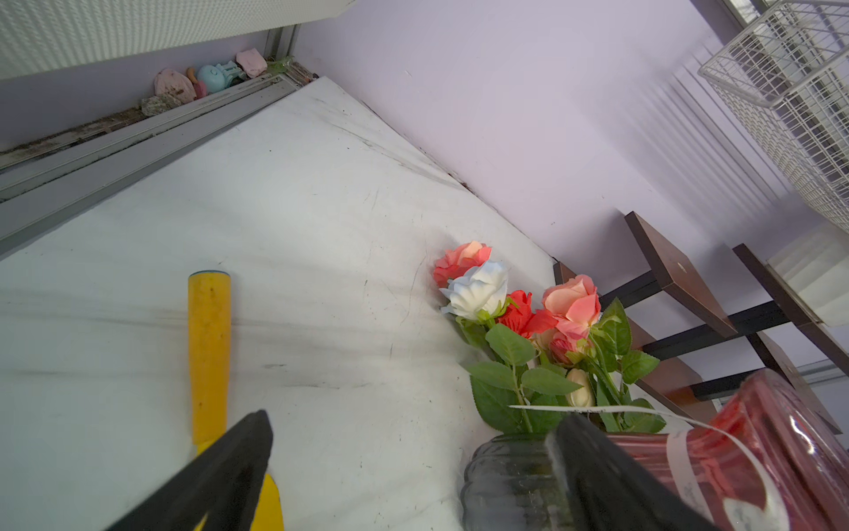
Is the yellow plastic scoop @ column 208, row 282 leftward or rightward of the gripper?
left
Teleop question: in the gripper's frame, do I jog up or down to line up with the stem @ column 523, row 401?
down
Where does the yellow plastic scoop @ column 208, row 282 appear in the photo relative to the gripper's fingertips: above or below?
above
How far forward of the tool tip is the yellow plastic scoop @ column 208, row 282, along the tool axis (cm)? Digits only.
11.2
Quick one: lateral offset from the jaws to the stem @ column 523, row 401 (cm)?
right 10.4
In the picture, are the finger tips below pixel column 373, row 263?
yes
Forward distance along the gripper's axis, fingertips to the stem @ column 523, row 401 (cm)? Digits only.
14.1
